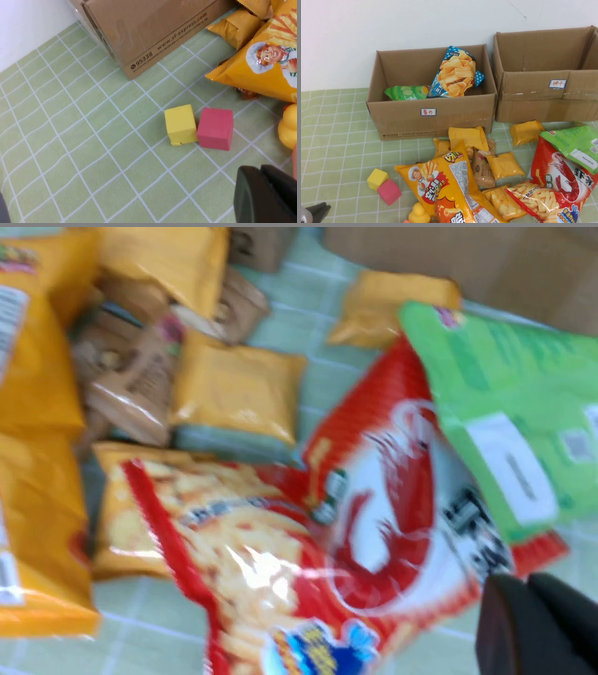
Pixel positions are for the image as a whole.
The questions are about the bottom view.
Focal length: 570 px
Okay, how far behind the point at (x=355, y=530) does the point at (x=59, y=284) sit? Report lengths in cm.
4.2

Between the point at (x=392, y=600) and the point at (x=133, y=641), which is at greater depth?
point at (x=133, y=641)

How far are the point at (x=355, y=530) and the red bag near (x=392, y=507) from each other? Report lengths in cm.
2.2

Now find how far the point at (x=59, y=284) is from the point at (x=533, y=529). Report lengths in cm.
27.3

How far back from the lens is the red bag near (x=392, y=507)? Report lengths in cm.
27.6

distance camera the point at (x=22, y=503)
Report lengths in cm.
26.7

